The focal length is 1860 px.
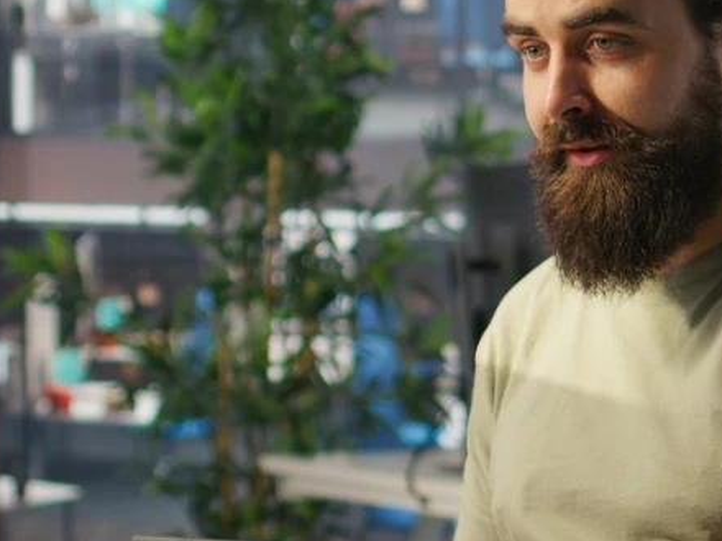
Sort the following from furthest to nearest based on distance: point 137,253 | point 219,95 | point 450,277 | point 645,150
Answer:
point 137,253
point 219,95
point 450,277
point 645,150

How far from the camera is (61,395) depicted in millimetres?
6253

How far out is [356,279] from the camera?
500 centimetres

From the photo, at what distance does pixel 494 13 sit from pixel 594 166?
177 inches

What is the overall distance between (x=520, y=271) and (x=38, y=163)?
9.60ft

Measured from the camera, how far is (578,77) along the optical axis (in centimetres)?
173

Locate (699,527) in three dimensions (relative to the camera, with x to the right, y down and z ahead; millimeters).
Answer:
(290, 221, 1631)

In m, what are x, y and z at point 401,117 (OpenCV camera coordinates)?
(0.13, -0.50, 6.17)

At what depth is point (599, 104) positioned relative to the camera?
5.71ft

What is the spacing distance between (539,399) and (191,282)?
166 inches

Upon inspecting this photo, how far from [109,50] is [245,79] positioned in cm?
141

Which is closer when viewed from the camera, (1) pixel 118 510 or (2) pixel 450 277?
(2) pixel 450 277

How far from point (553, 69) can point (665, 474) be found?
0.38 meters

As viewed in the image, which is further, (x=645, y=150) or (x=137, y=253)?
(x=137, y=253)

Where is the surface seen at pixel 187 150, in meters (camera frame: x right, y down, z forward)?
(-0.46, -0.32, 4.98)

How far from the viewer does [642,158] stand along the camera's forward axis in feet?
5.67

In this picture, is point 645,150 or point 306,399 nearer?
point 645,150

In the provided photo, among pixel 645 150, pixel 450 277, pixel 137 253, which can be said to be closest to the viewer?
pixel 645 150

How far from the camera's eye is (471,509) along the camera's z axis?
192 cm

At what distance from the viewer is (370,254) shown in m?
5.20

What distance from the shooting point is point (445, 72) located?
20.1ft

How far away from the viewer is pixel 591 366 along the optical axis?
1.78m

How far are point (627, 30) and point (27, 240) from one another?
4.69 m
